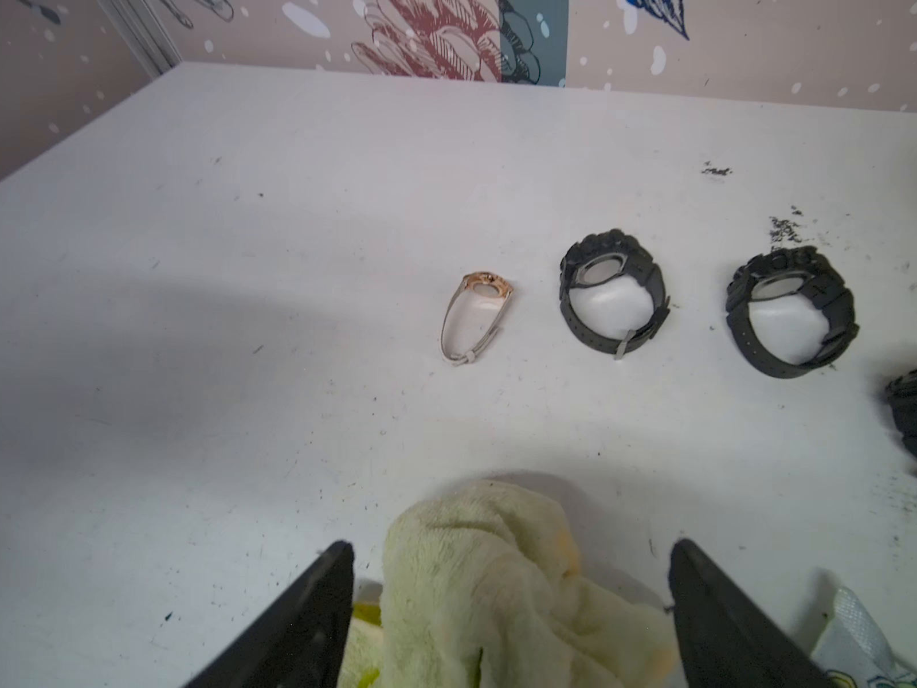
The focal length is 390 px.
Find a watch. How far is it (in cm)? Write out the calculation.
Pixel: (792, 270)
Opposite edges: (731, 334), (846, 288)
Apparent size = sqrt((846 - 731)^2 + (334 - 288)^2) = 124 px
True size ≈ 7.9 cm
Distance from the camera = focal length * true size / apparent size = 390 * 7.9 / 124 = 24.8 cm
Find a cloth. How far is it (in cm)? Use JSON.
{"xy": [494, 614], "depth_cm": 12.8}
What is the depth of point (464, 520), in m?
0.173
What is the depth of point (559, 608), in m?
0.167
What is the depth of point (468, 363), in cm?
27.6
